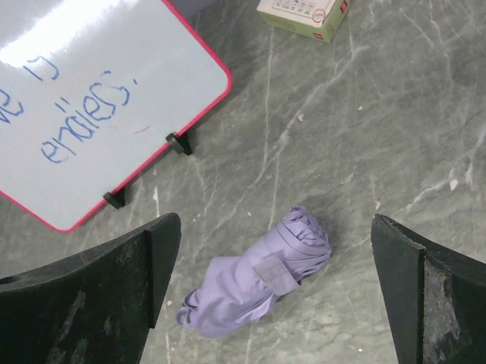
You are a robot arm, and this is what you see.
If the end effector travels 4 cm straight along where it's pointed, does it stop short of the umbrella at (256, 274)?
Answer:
Yes
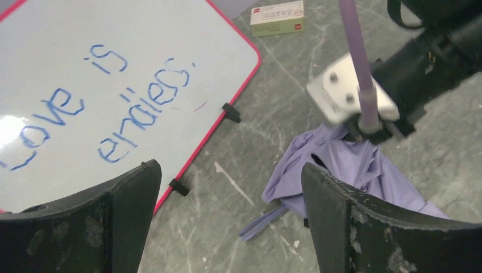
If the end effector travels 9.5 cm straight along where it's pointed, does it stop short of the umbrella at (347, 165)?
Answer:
No
